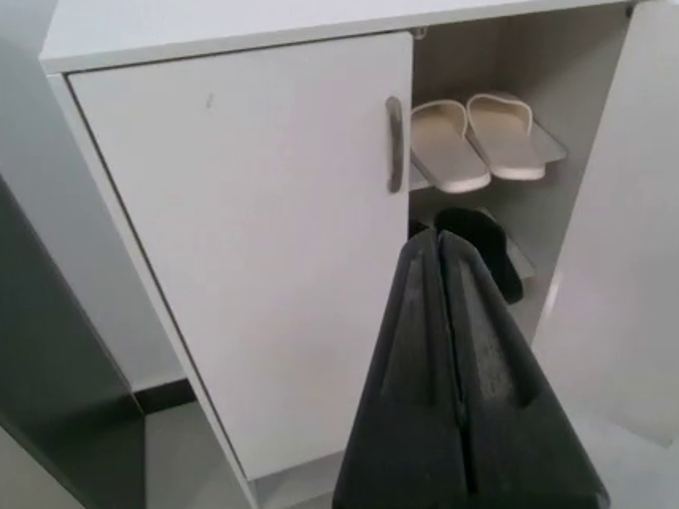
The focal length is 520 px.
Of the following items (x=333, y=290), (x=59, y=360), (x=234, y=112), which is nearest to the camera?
(x=234, y=112)

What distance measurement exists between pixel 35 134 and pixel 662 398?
96.4cm

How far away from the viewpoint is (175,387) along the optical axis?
3.467 feet

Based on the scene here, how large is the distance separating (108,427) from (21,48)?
0.573 m

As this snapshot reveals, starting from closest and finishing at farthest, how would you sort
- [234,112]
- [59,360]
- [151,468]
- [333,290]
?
[234,112] → [333,290] → [59,360] → [151,468]

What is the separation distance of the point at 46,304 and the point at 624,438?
1034 mm

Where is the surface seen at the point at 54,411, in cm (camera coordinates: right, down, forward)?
(-37.3, 20.8, 71.8)

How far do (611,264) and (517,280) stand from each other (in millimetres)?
139

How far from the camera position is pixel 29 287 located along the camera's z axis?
0.735 metres

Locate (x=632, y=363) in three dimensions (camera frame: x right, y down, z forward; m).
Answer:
(0.444, 0.165, 0.734)

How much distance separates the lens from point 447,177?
0.607 meters

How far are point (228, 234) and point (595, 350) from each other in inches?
22.83

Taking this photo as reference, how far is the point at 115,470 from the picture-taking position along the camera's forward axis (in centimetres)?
86.0

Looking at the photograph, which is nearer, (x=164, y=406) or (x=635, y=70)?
(x=635, y=70)

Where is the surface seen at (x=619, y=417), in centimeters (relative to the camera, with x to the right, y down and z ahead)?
(46.4, 27.1, 80.2)

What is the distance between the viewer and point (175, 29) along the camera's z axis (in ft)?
1.413

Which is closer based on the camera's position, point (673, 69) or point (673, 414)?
point (673, 69)

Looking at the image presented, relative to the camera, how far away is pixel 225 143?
1.535 ft

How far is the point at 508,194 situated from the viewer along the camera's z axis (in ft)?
2.696

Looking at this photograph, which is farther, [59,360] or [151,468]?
[151,468]

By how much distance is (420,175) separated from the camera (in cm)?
62.8

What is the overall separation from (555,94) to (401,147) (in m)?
0.293

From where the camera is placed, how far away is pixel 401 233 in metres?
0.579
